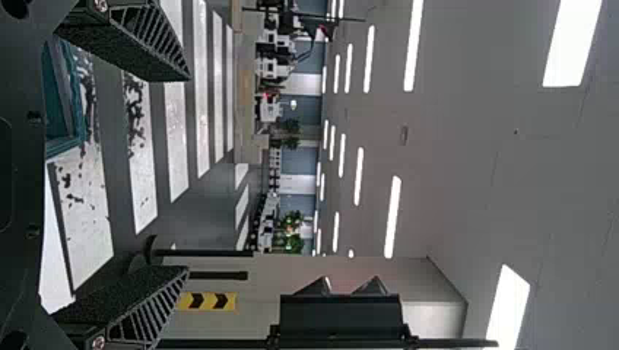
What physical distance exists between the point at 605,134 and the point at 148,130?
2996 millimetres

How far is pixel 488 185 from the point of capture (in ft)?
7.812

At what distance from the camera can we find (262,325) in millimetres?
2551

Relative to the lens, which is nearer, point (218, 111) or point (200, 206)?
point (200, 206)

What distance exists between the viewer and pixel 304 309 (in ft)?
5.951

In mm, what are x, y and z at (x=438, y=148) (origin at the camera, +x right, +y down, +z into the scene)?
(1305, -259, 3198)

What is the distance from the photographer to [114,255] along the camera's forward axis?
2192 mm

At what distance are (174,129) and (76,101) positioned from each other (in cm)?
300.5

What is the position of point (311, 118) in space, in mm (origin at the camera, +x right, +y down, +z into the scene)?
(87, -2418, 14000)

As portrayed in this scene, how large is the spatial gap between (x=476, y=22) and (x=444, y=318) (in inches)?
97.96

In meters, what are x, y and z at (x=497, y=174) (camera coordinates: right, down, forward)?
(1.360, 0.006, 2.285)

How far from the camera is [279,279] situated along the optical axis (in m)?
2.858

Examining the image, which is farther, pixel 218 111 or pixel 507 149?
pixel 218 111

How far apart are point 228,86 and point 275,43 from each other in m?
3.670

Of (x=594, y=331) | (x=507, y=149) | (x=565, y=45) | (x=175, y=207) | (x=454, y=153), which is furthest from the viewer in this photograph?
(x=175, y=207)

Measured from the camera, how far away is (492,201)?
2324mm

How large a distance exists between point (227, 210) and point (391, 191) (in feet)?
10.361

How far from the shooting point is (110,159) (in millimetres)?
2095

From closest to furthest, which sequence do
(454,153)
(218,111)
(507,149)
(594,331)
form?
(594,331) < (507,149) < (454,153) < (218,111)

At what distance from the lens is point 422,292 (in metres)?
2.720

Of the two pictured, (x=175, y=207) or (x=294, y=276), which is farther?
(x=175, y=207)

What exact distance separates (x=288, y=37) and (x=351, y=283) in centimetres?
848.8

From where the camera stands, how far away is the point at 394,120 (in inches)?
180.79
